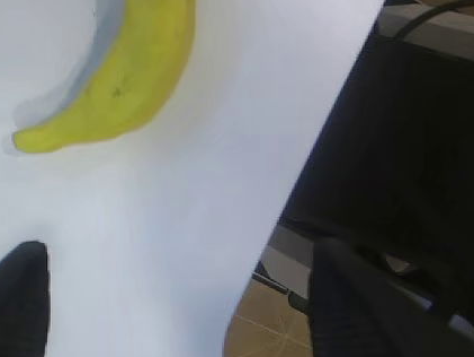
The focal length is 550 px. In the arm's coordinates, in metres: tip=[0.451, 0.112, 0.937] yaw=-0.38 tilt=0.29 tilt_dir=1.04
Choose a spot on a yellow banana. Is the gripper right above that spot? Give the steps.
Yellow banana: pixel (143, 28)
Going straight down, the gripper lands at: (161, 167)
Error right in the image ≈ -0.010 m
Error up in the image ≈ 0.067 m
Image right, in the arm's axes = (cos(yaw), sin(yaw)) = (cos(-0.38), sin(-0.38)) = (0.929, -0.371)
Image up, in the arm's axes = (-sin(yaw), cos(yaw)) = (0.371, 0.929)
Move = error right × image right + error up × image up = -0.010 × (0.929, -0.371) + 0.067 × (0.371, 0.929) = (0.016, 0.066) m
New position = tip + move = (0.451, 0.112) + (0.016, 0.066) = (0.467, 0.178) m
Distance to move = √(0.016² + 0.066²) = 0.068 m
Lined up (within 0.02 m)? 0.068 ≥ 0.02, so no
